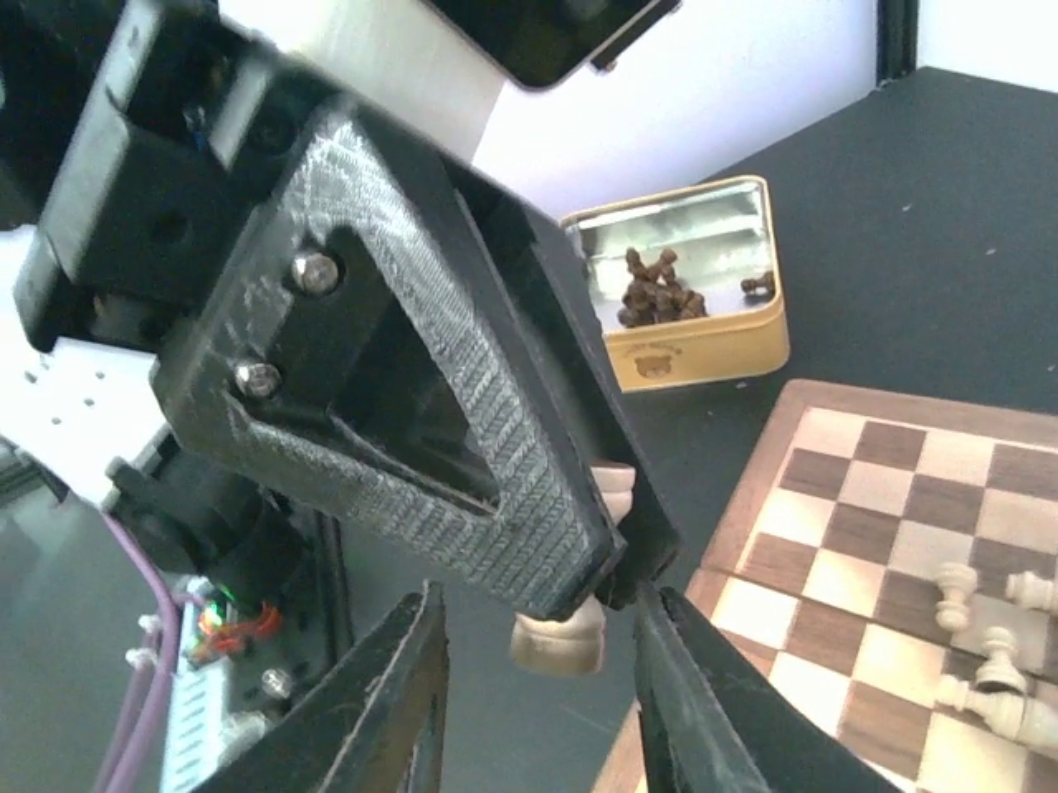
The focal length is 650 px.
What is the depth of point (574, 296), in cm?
12.1
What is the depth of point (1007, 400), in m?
0.369
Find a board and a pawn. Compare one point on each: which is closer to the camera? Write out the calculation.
Board: pixel (868, 488), depth ≈ 33.6 cm
Pawn: pixel (956, 579), depth ≈ 27.7 cm
Comparison: 27.7 < 33.6
Closer: pawn
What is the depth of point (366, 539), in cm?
47.5
